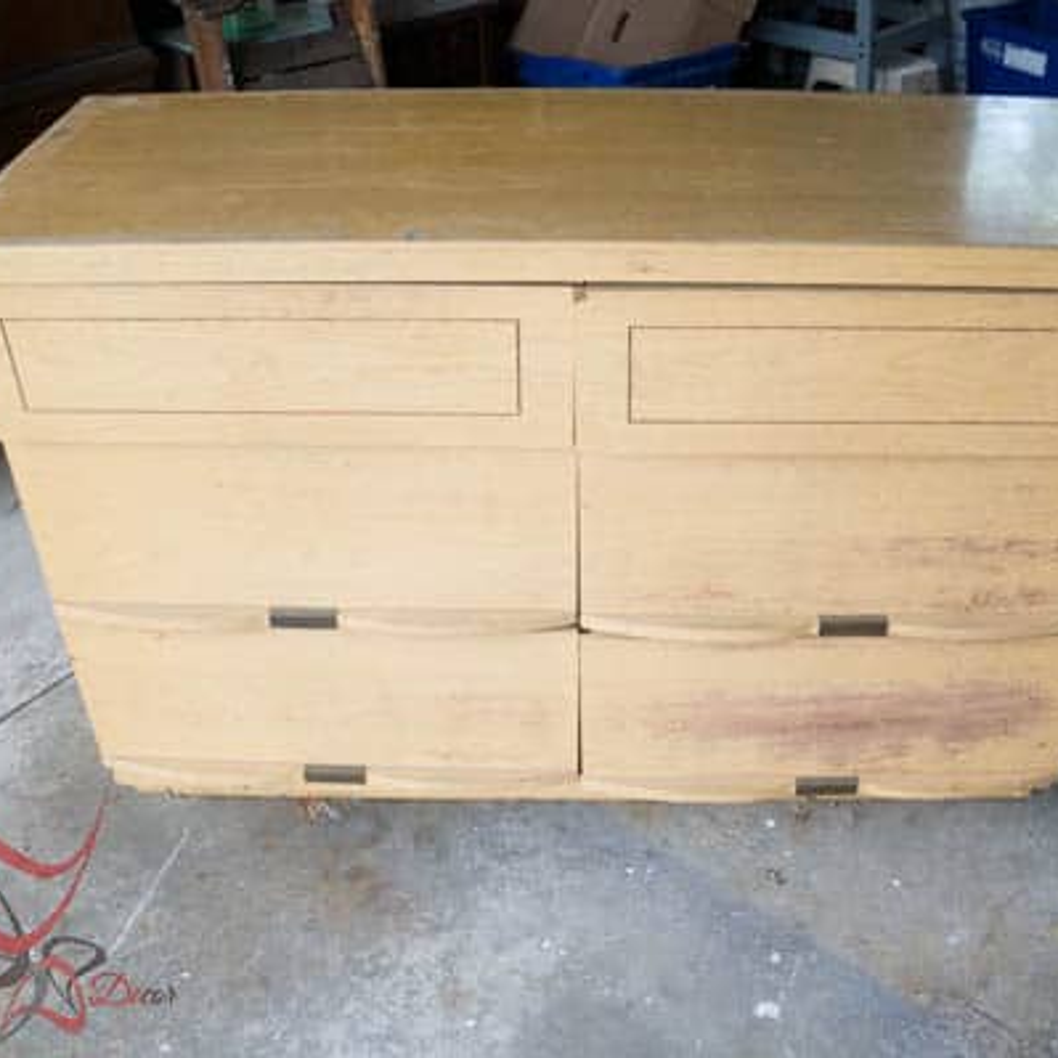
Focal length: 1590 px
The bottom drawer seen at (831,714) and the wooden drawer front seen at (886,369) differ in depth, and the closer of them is the wooden drawer front.
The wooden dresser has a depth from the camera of 1.6 m.
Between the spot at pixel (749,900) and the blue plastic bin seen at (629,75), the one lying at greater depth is the blue plastic bin seen at (629,75).
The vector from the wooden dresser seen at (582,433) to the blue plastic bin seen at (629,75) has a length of 2.1 m.
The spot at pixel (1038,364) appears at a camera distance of 1.6 m.
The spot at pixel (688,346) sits 1.6 m from the camera.
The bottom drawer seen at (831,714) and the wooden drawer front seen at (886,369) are 0.5 m apart.
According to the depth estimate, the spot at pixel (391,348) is 1.6 m from the camera.
